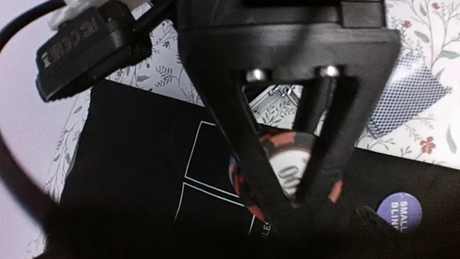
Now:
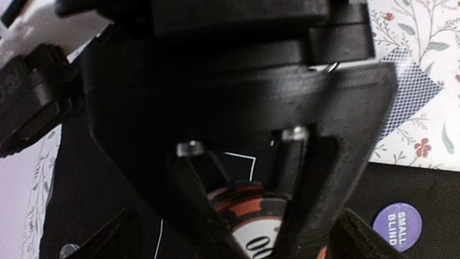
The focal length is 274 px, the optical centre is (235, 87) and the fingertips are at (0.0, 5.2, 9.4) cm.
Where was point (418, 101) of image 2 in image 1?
[426, 101]
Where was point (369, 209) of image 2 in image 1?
[374, 196]
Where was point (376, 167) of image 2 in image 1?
[384, 158]
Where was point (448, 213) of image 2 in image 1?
[447, 206]
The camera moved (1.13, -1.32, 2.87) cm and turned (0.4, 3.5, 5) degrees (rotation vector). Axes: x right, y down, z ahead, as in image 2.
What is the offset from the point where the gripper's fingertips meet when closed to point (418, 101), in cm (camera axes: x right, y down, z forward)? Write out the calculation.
Match in image 1: (426, 101)
Lens distortion: too large to triangulate
Depth ≈ 20.8 cm
Right of the camera ≈ 16.3 cm
Down from the camera ≈ 1.3 cm
From the fingertips = (right, down, depth) − fingertips = (16.3, 1.3, 20.8) − (0.0, 5.2, 9.4) = (16.3, -3.9, 11.4) cm
Would closing now pinch that exact spot? no
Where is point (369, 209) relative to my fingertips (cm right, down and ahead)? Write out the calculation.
Match in image 1: (374, 196)
Lens distortion: too large to triangulate
Depth ≈ 20.8 cm
Right of the camera ≈ 11.9 cm
Down from the camera ≈ 10.9 cm
From the fingertips = (right, down, depth) − fingertips = (11.9, 10.9, 20.8) − (0.0, 5.2, 9.4) = (11.9, 5.7, 11.4) cm
Would closing now pinch that exact spot? no
